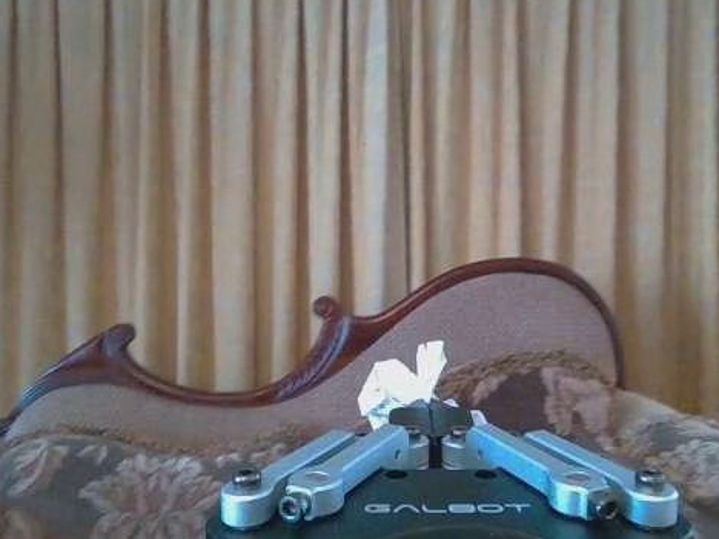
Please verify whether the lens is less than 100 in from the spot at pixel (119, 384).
yes
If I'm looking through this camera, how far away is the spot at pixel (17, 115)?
Maybe 222.2 cm.
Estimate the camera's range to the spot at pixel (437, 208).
The spot at pixel (437, 208) sits about 217.8 cm away.
